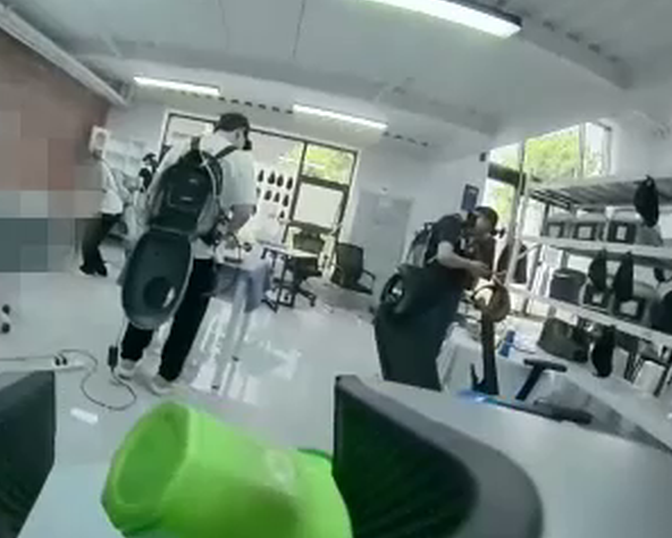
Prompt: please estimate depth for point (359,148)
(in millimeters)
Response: 5162 millimeters

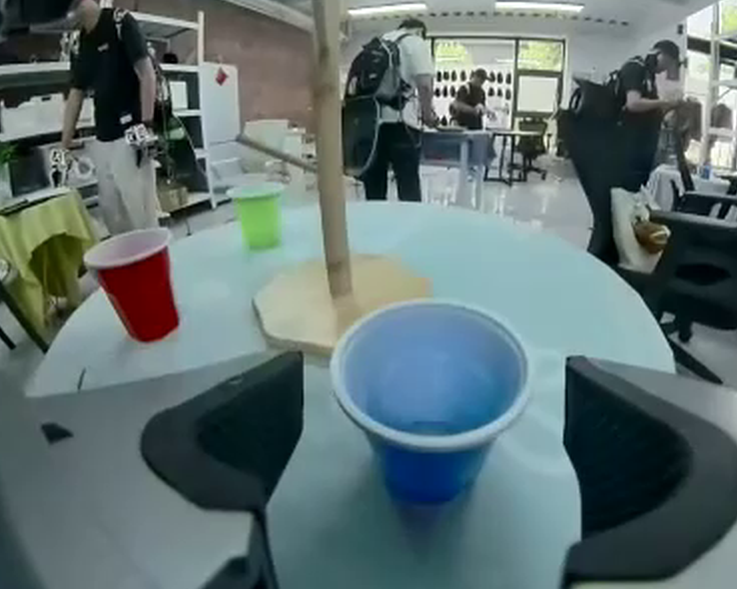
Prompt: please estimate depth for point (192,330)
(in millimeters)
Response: 263 millimeters

